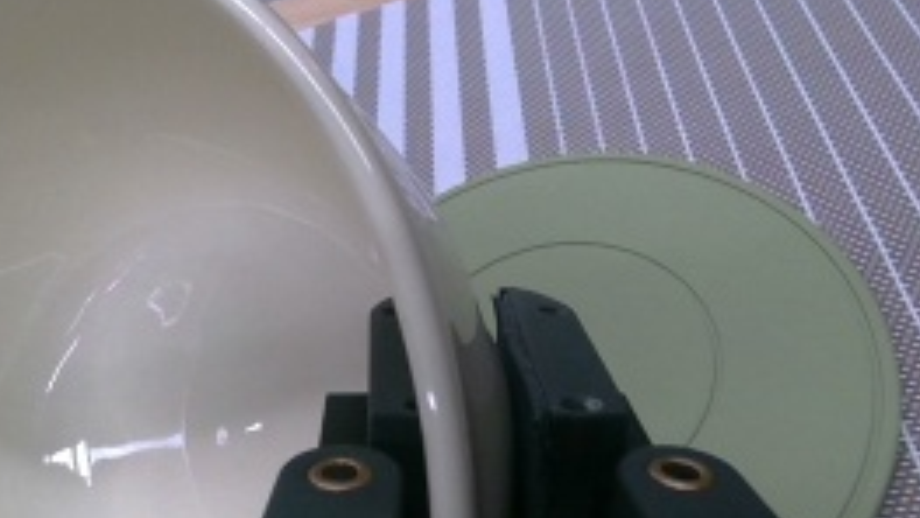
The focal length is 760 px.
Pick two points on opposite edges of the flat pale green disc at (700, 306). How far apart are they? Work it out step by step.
Actual span ≈ 13.8 cm
Endpoints: (513, 168), (898, 454)
Apparent span = √((898 - 513)² + (454 - 168)²) = 480 px
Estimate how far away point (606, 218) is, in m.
0.232
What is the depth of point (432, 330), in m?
0.074
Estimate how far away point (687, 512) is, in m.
0.065
